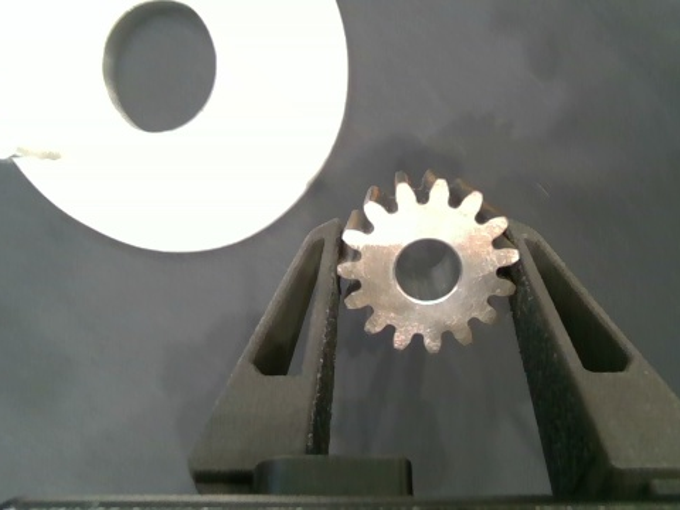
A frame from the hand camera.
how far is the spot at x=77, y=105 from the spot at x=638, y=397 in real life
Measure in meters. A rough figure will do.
0.20 metres.
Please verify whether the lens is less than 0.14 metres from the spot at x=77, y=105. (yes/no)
No.
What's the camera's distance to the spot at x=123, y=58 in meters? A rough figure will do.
0.18 metres.
